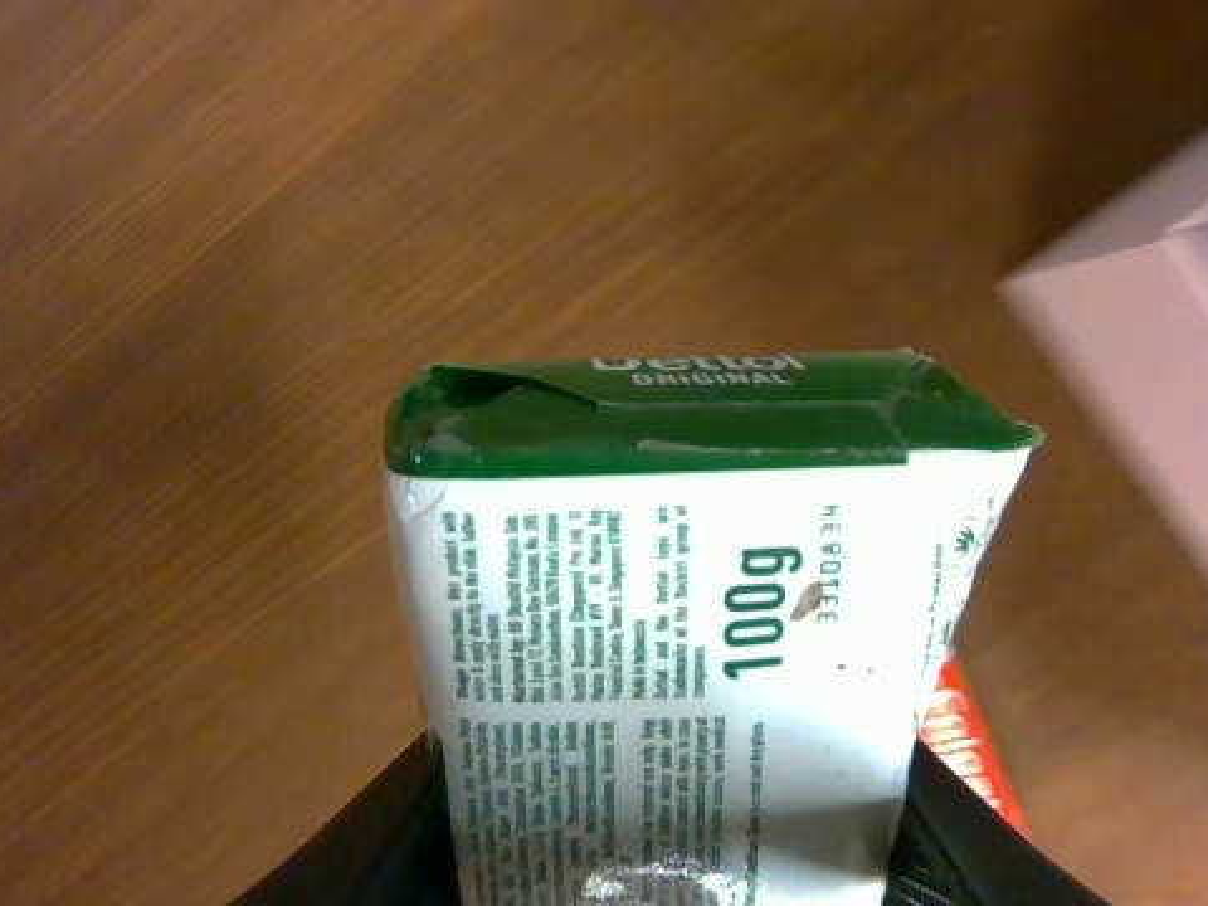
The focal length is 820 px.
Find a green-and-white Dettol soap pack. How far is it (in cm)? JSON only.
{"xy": [695, 527], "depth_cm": 6.0}
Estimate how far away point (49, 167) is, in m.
0.254
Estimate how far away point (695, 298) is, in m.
0.238
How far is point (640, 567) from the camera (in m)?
0.061
